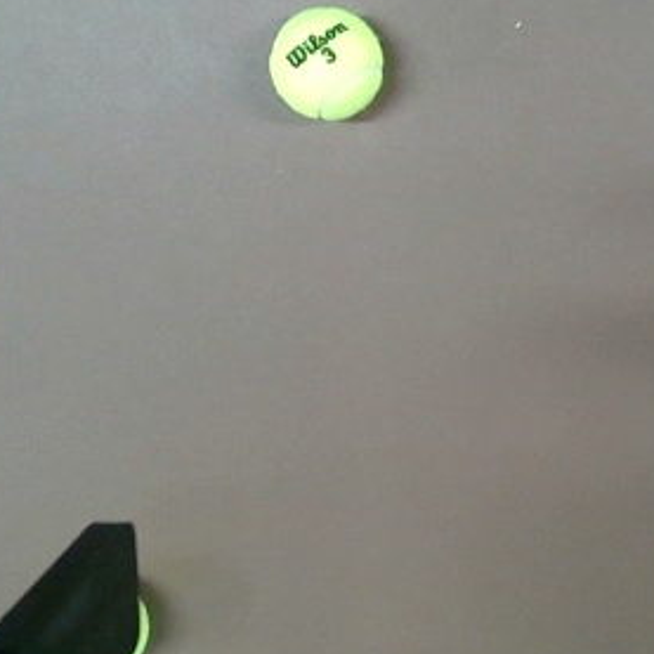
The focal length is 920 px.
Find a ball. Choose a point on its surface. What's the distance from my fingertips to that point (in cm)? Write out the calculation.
Where the fingertips would meet: at (408, 582), depth: about 16.4 cm
Ball: at (324, 60), depth: about 53.6 cm
Forward = object depth - fingertip depth = 53.6 - 16.4 = 37.2 cm
Right of the fingertips: about -7.2 cm
Down from the fingertips: about -16.6 cm
Distance = sqrt(forward^2 + right^2 + down^2) = sqrt(37.2^2 + (-7.2)^2 + (-16.6)^2) = 41.4 cm
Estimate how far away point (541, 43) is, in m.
0.59
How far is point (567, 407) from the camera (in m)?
0.63
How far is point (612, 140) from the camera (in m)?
0.60
